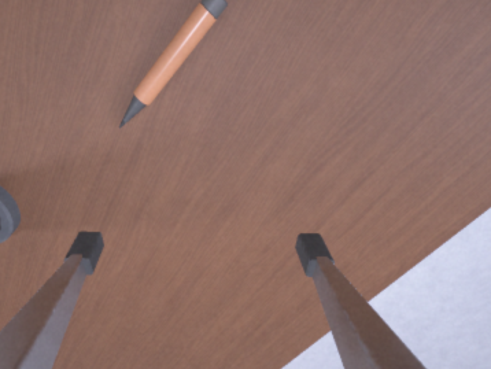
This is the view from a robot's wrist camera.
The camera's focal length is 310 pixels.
What's the approach-axis offset to the marker from the fingertips?
=> 19.0 cm more.
Work out how far left or right the marker is from the claw.
=> 2.1 cm to the left, roughly.
how far do I still have to push forward to be even with point [109, 280]
=> Close to 21.3 cm.
How far is point [220, 137] laterally from where the fingertips are?
=> About 1.9 cm to the right, I think.
How far should you strafe to line up with point [109, 280]?
=> Roughly 13.1 cm to the left.
What is the forward (approach-axis) distance from the jaw tips to point [220, 137]?
=> 20.7 cm in the pointing direction.
